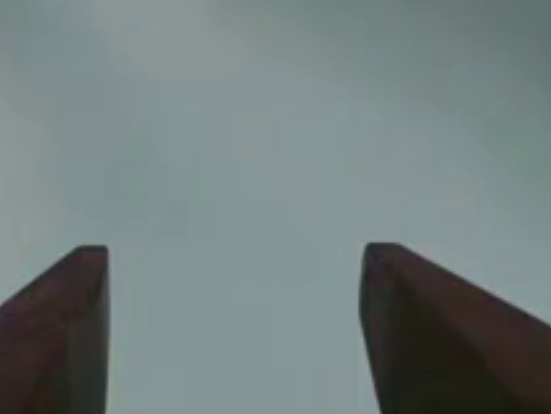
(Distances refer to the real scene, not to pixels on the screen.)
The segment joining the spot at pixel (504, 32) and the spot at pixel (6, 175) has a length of 10 inches.
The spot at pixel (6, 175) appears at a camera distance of 17 inches.
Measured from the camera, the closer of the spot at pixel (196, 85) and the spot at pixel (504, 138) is the spot at pixel (504, 138).
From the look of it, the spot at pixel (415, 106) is 15 inches from the camera.
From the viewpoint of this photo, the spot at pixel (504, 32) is 15 inches away.
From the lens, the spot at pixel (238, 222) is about 15 inches away.
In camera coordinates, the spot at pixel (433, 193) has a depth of 14 inches.
